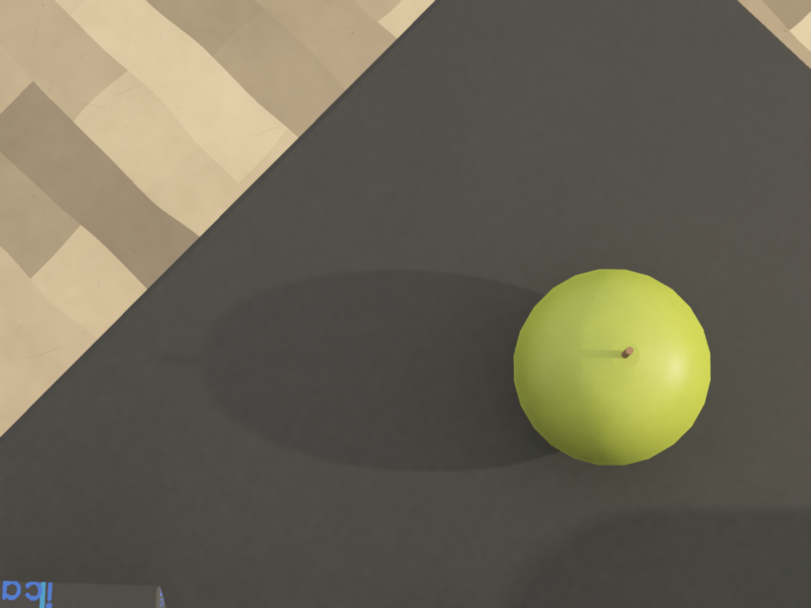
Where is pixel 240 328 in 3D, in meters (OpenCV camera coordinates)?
(-0.057, 0.008, 0.968)

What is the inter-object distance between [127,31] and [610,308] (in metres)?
0.92

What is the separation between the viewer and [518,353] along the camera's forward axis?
93.7 cm

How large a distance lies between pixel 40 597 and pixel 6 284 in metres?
1.01

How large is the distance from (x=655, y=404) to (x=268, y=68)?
2.985 feet

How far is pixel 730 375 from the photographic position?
97.8 centimetres

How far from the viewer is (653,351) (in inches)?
36.06

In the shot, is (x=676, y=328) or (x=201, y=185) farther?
(x=201, y=185)

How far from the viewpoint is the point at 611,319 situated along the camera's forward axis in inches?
36.11

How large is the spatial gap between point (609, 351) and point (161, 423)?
0.16m

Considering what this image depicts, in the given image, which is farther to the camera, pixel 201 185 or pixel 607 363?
pixel 201 185

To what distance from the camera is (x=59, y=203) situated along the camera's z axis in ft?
5.80

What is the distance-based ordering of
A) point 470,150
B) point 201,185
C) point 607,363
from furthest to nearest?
point 201,185 > point 470,150 > point 607,363

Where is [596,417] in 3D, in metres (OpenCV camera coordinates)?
(0.063, 0.037, 0.917)

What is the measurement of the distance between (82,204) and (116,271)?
48 millimetres

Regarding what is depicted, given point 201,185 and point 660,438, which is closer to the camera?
point 660,438

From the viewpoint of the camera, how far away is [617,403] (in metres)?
0.91

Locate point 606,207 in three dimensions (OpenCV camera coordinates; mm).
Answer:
(70, -34, 984)

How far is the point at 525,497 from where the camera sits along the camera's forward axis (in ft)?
3.17

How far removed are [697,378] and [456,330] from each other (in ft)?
0.31

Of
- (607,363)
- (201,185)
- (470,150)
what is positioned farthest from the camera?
(201,185)

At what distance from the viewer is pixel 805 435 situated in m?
0.98

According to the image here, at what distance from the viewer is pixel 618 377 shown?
0.91m
